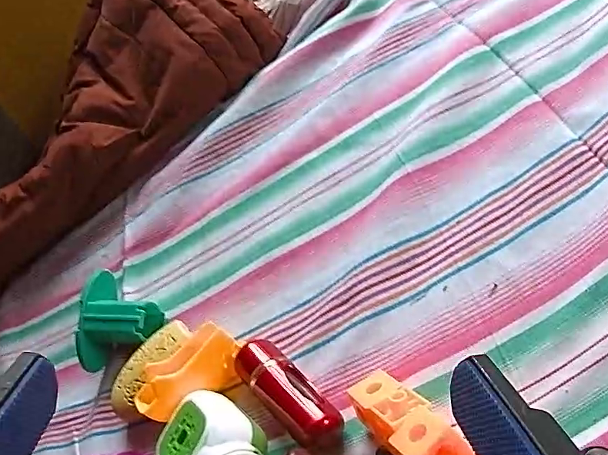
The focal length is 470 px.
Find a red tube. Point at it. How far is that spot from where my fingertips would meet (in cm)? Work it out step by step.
Where the fingertips would meet: at (257, 346), depth ~ 12.9 cm
Red tube: at (292, 394), depth ~ 22.0 cm
Forward = object depth - fingertip depth = 22.0 - 12.9 = 9.1 cm
Right of the fingertips ~ 1.8 cm
Down from the fingertips ~ 5.1 cm
Distance = sqrt(forward**2 + right**2 + down**2) = sqrt(9.1**2 + 1.8**2 + 5.1**2) = 10.6 cm
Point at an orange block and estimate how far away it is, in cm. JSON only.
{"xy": [419, 430], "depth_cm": 15.9}
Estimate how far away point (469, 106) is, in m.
0.276
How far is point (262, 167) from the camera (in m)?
0.356
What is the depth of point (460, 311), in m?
0.214
